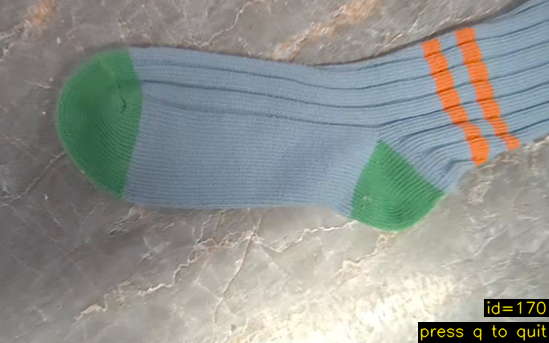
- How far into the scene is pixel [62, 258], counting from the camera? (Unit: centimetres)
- 18.0 cm
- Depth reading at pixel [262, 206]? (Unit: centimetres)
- 19.5 cm
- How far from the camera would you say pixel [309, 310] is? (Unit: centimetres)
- 19.8 cm
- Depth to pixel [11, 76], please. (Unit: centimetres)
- 17.9 cm
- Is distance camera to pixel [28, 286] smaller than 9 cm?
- no
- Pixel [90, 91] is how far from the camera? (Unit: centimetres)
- 18.2 cm
